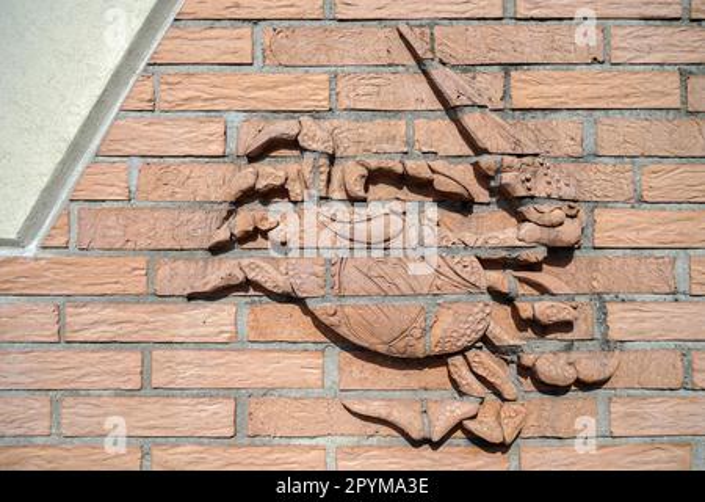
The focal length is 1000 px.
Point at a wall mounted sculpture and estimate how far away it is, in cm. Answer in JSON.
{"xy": [450, 272], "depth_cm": 130.3}
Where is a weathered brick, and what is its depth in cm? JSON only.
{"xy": [149, 416], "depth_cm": 131.3}
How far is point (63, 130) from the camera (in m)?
1.319
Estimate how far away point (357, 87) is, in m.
1.315
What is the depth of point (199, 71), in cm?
131.7
